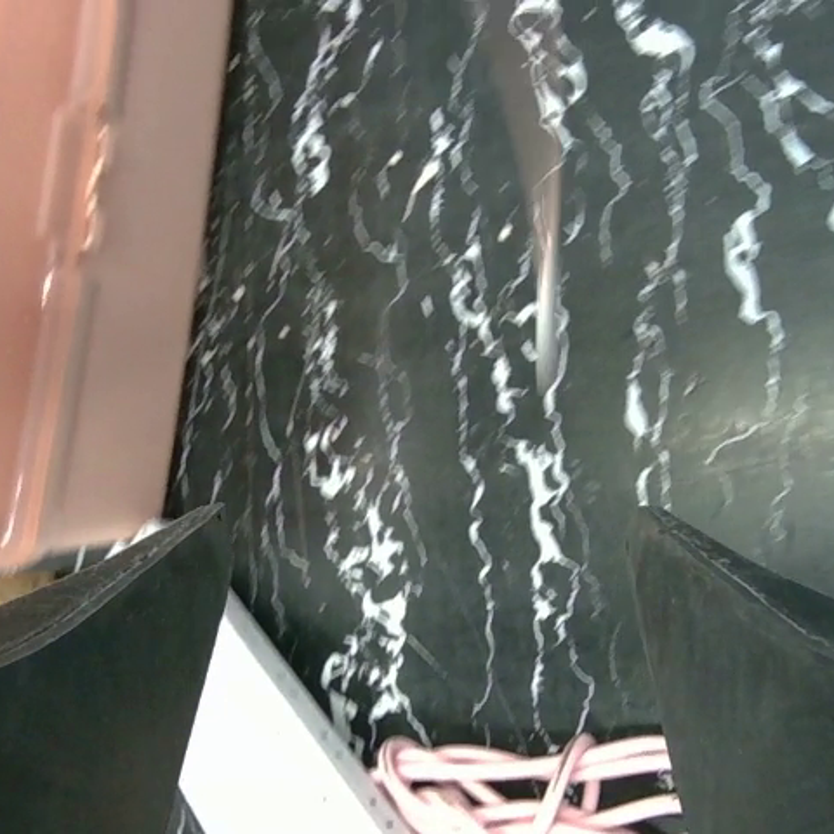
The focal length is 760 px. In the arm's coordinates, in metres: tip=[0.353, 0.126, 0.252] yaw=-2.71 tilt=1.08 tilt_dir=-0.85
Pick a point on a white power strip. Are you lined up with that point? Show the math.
White power strip: at (275, 777)
Where the gripper would land if lowered straight down: (666, 521)
Error right in the picture ≈ -0.180 m
Error up in the picture ≈ -0.122 m
Picture right, in the arm's axes = (cos(yaw), sin(yaw)) = (cos(-2.71), sin(-2.71)) = (-0.908, -0.418)
Picture up, in the arm's axes = (-sin(yaw), cos(yaw)) = (0.418, -0.908)
Move = error right * picture right + error up * picture up = -0.180 * (-0.908, -0.418) + (-0.122) * (0.418, -0.908) = (0.112, 0.186) m
New position = tip + move = (0.353, 0.126) + (0.112, 0.186) = (0.465, 0.312) m
Distance to move = sqrt(0.112^2 + 0.186^2) = 0.217 m
Lined up (within 0.02 m)? 0.217 >= 0.02, so no
